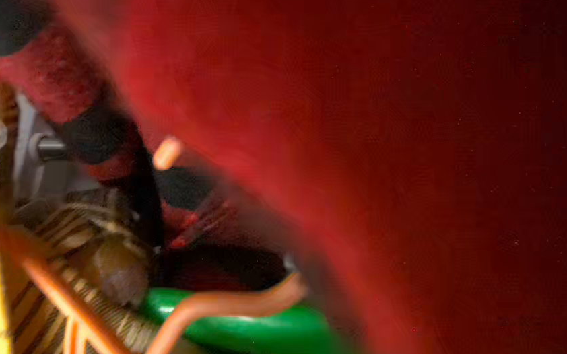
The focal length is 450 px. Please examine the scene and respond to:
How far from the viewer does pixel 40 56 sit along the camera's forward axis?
0.123 m

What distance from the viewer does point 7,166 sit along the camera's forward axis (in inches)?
5.45

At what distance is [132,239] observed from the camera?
19.2 cm

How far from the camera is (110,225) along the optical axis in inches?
7.40

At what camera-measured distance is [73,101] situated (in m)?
0.148

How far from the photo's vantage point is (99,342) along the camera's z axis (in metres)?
0.150

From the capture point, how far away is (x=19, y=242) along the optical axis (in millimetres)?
156

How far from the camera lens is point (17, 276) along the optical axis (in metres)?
0.147

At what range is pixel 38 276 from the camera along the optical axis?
15.2cm
